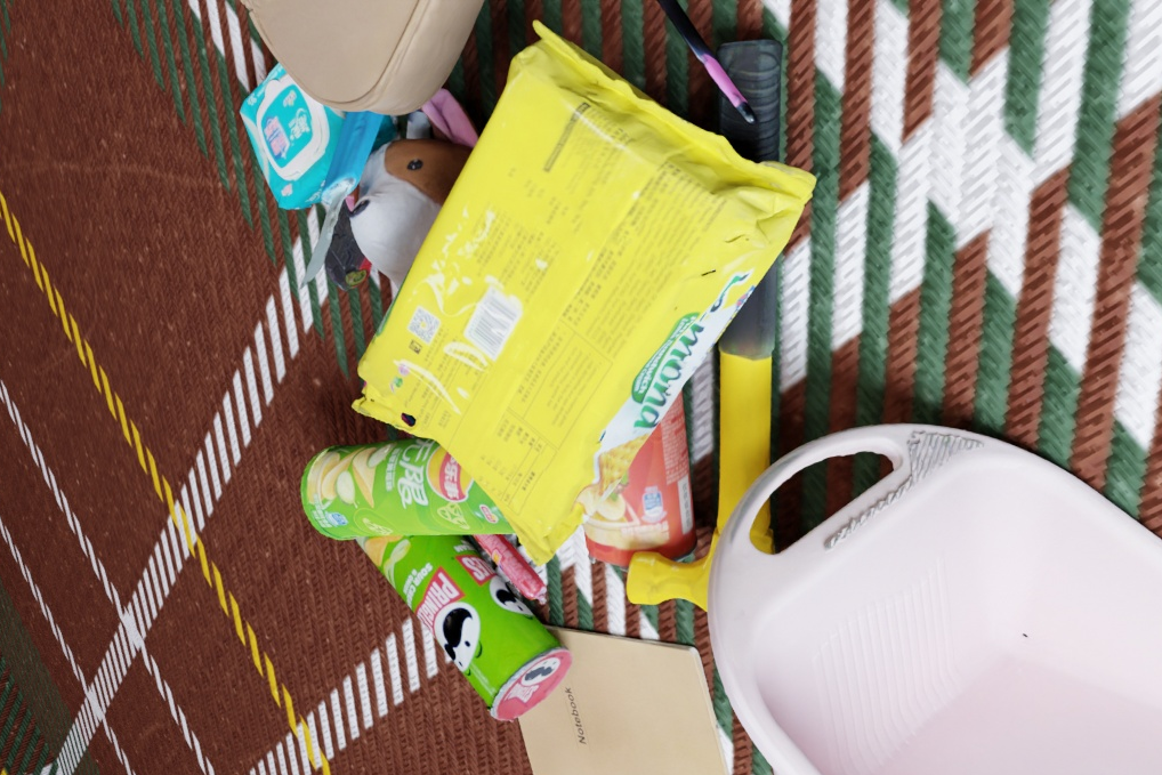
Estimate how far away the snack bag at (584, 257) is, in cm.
53.1
